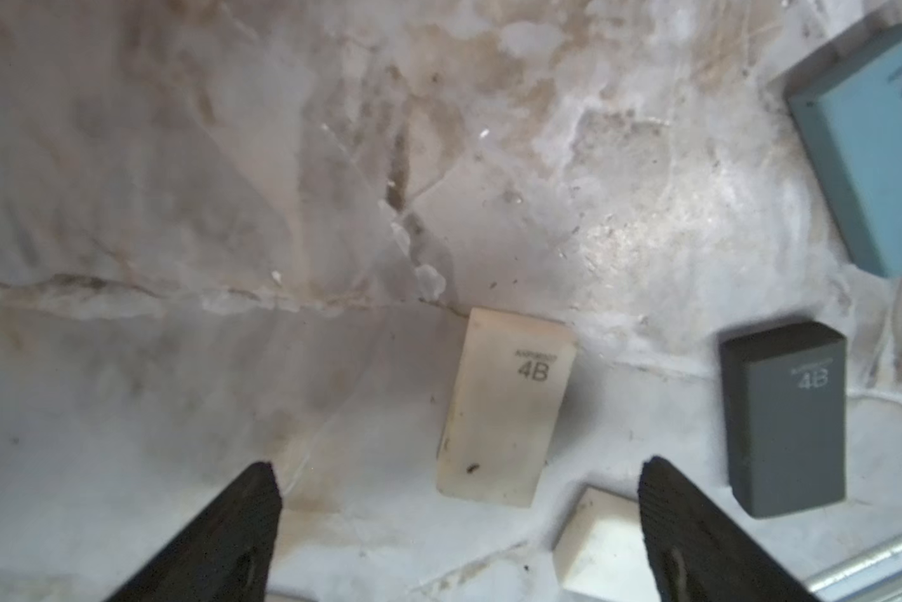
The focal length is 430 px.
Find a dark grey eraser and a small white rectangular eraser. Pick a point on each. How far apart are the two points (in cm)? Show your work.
Dark grey eraser: at (783, 424), depth ~ 10.0 cm
Small white rectangular eraser: at (507, 404), depth ~ 10.3 cm
Gap across the image ~ 6.4 cm
Depth gap = 10.3 - 10.0 = 0.3 cm
Straight-line distance = sqrt(gap across the image**2 + depth gap**2) = sqrt(6.4**2 + 0.3**2) = 6.4 cm
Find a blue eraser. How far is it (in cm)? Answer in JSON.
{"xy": [893, 145], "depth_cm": 8.5}
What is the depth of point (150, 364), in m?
0.101
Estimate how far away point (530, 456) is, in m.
0.105
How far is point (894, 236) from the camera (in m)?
0.090
